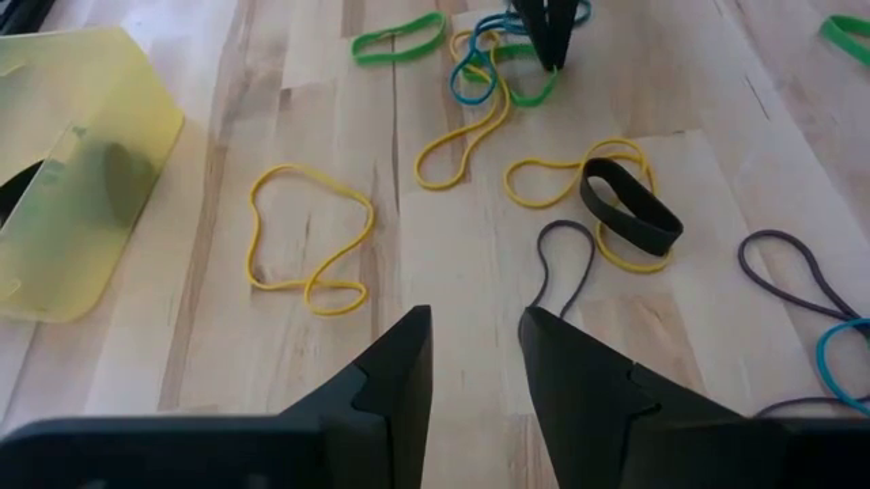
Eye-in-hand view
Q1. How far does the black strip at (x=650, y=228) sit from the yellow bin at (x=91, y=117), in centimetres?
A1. 31.0 centimetres

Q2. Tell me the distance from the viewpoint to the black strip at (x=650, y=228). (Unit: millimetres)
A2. 203 millimetres

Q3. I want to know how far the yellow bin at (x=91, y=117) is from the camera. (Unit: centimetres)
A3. 25.2 centimetres

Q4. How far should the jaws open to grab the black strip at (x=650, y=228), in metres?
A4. 0.025 metres

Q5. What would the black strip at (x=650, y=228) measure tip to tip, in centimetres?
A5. 5.8 centimetres

